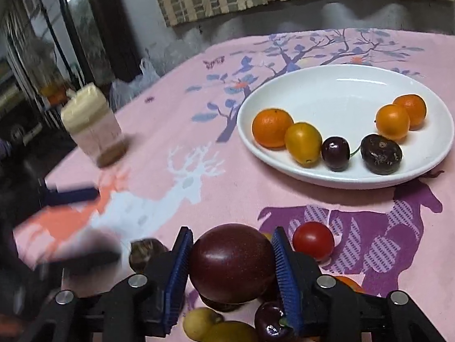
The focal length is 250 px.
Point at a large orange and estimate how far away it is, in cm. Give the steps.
Location: (271, 125)
Edge pixels: (263, 145), (278, 109)
Size in the image = sqrt((278 - 263)^2 + (145 - 109)^2) = 39 px
Physical size: about 4.2 cm
Depth = focal length * physical size / size in the image = 250 * 4.2 / 39 = 26.9 cm
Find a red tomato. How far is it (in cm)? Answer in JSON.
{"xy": [312, 239], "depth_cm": 16.3}
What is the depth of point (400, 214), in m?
0.17
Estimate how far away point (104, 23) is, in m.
1.23
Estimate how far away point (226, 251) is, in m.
0.11
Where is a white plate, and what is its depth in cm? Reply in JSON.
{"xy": [339, 98], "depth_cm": 32.2}
